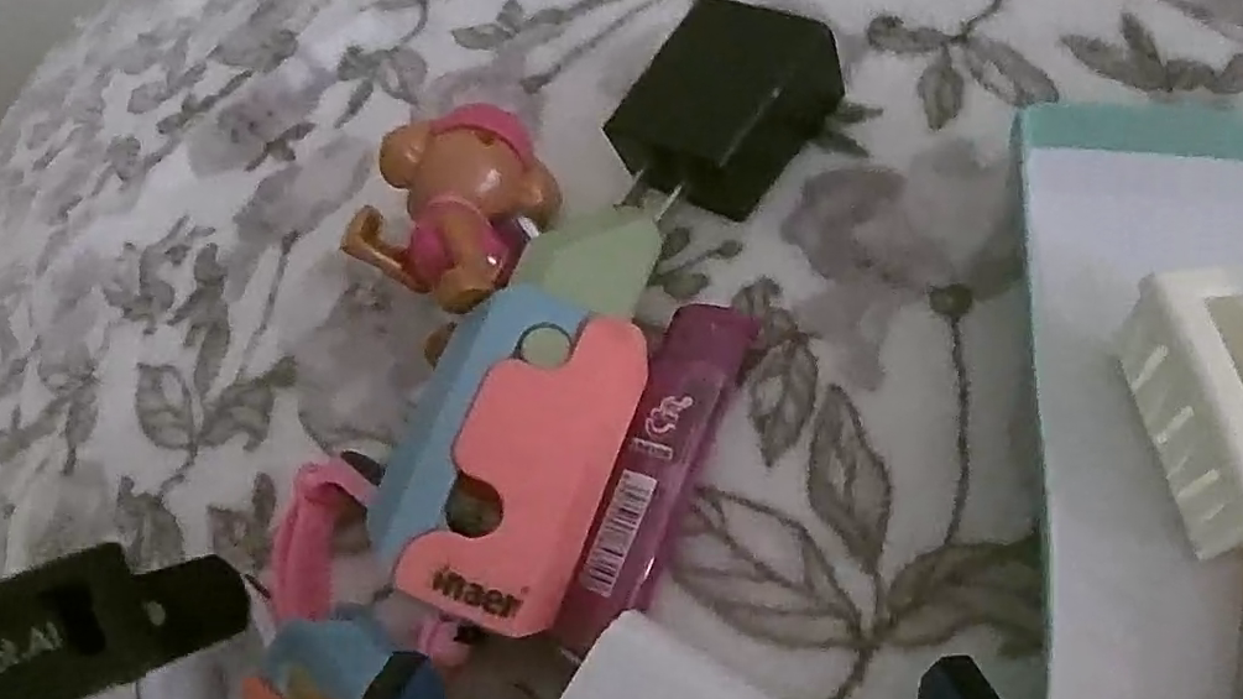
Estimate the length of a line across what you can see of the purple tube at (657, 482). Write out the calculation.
Actual size ~ 1.6 cm
Opposite edges: (615, 466), (691, 496)
Size in the image = sqrt((691 - 615)**2 + (496 - 466)**2) = 82 px
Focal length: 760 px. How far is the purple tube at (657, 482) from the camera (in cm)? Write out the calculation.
Depth = focal length * actual size / size in the image = 760 * 1.6 / 82 = 14.8 cm
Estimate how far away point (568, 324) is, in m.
0.151
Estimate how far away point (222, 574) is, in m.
0.138
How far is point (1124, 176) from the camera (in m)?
0.144
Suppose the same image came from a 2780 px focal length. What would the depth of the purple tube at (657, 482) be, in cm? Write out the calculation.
Depth = focal length * actual size / size in the image = 2780 * 1.6 / 82 = 54.2 cm
